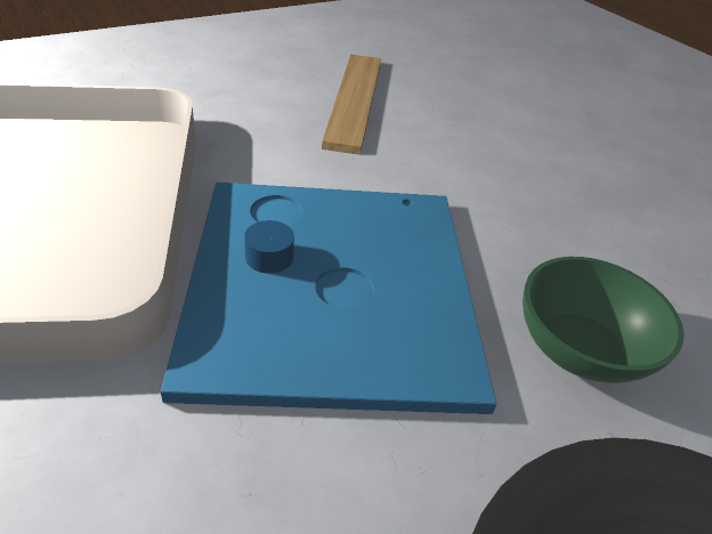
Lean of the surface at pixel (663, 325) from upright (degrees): 16
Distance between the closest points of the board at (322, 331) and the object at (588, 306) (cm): 3
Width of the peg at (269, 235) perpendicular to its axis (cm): 3
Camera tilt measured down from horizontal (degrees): 42
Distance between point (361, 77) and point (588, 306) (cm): 34
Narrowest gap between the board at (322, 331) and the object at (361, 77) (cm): 7
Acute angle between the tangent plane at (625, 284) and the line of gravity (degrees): 13
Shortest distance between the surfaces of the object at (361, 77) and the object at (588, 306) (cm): 20
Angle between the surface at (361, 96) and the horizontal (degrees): 0
